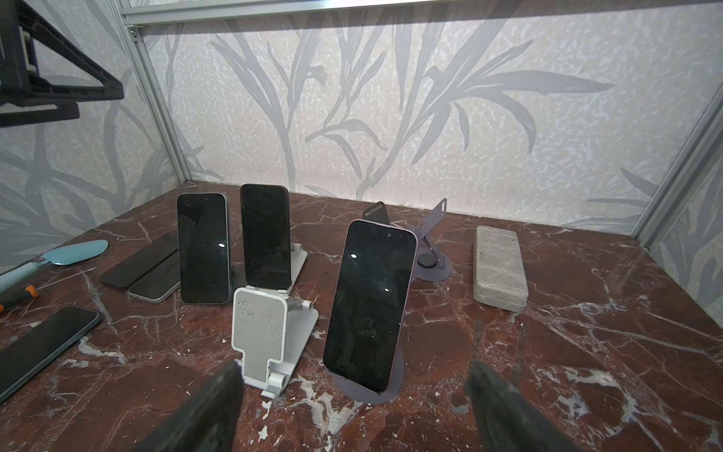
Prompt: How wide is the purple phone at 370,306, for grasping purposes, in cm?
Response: 6.9cm.

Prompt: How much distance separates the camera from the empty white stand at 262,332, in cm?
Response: 27.0cm.

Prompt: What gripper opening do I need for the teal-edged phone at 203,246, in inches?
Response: 2.9in.

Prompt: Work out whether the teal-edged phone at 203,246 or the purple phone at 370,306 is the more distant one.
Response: The teal-edged phone.

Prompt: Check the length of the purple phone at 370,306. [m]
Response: 0.144m.

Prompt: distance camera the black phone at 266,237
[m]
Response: 0.371m.

